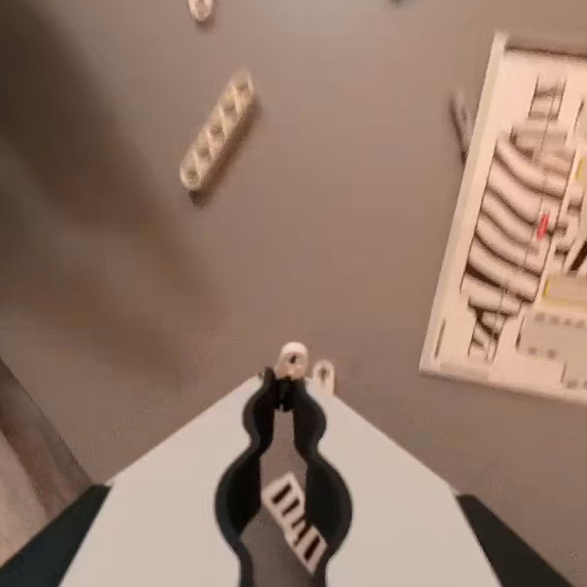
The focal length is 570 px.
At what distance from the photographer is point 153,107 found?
225 millimetres

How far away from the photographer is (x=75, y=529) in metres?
0.079

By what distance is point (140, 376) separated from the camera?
21.4 cm

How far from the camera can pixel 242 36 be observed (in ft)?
0.728

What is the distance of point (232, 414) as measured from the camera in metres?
0.112

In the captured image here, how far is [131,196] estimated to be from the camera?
223 millimetres

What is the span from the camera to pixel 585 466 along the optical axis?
0.184m
